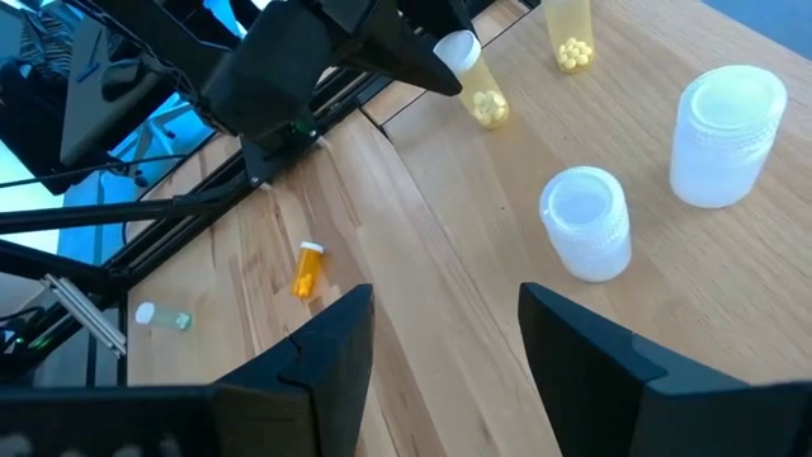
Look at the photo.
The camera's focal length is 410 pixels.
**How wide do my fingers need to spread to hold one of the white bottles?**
Maybe 3.0cm.

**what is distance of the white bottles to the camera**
The white bottles sit about 16.1cm away.

